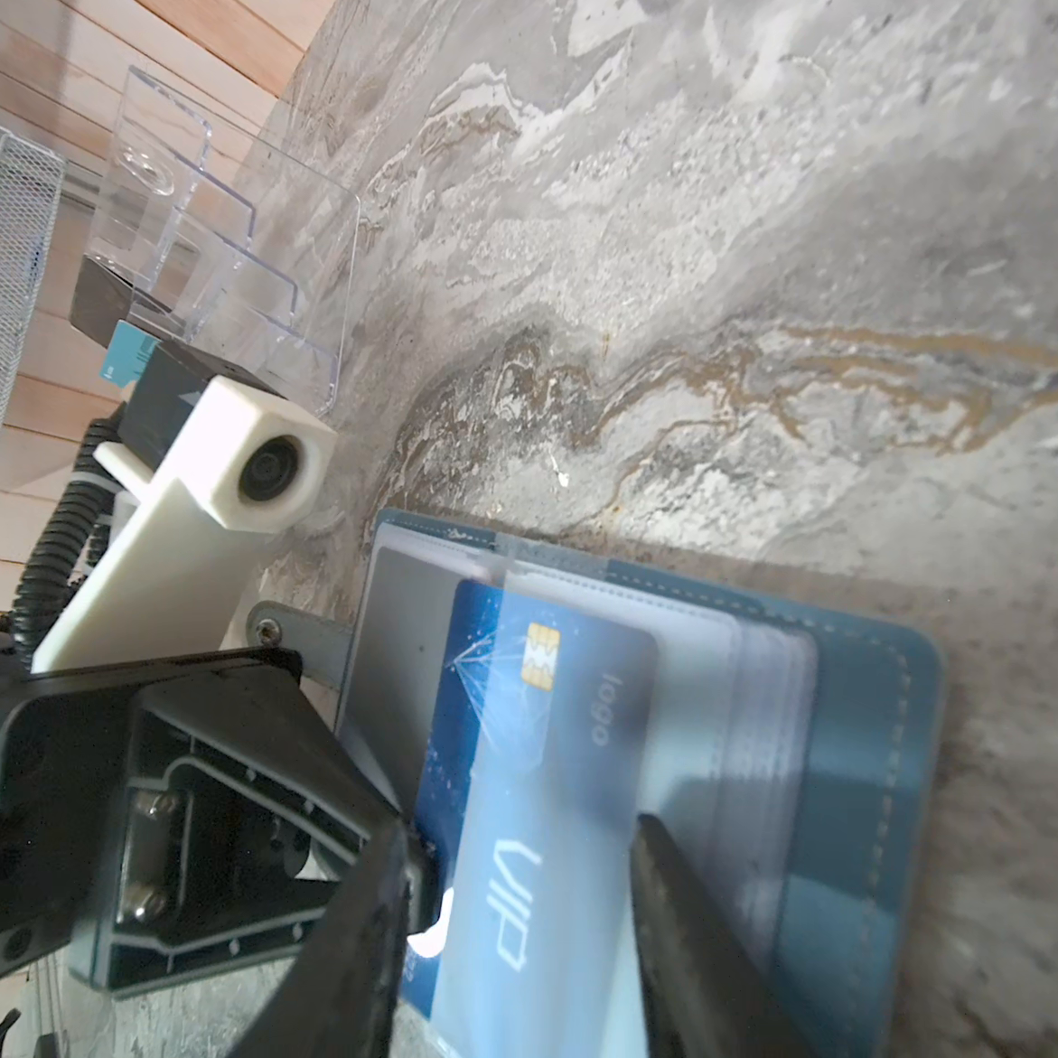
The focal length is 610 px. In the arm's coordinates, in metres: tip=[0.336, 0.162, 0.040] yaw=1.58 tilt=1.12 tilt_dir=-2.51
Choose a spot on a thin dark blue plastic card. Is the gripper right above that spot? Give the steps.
Thin dark blue plastic card: at (541, 725)
Where the gripper would land: (586, 838)
Offset right in the image ~ -0.010 m
Offset up in the image ~ 0.017 m
Image right, in the arm's axes = (cos(yaw), sin(yaw)) = (cos(1.58), sin(1.58)) = (-0.009, 1.000)
Image up, in the arm's axes = (-sin(yaw), cos(yaw)) = (-1.000, -0.009)
Move = offset right * image right + offset up * image up = -0.010 * (-0.009, 1.000) + 0.017 * (-1.000, -0.009) = (-0.017, -0.010) m
Goal = tip + move = (0.336, 0.162) + (-0.017, -0.010) = (0.319, 0.152) m
Distance to move = sqrt((-0.017)**2 + (-0.010)**2) = 0.01972 m
Lined up (within 0.02 m)? 0.01972 < 0.02, so yes
